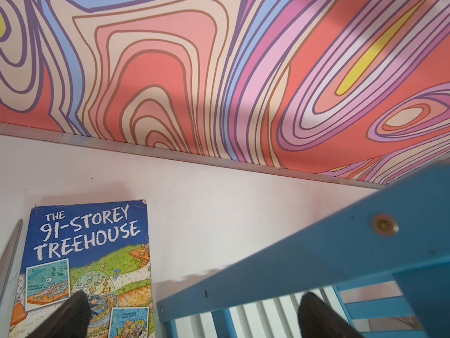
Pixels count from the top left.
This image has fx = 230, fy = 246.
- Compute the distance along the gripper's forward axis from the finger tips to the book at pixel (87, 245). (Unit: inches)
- 5.3 in.
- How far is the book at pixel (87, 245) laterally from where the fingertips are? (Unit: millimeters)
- 118 mm left.
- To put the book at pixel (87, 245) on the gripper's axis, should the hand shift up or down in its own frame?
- Down.
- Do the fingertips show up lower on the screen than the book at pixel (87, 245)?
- Yes.
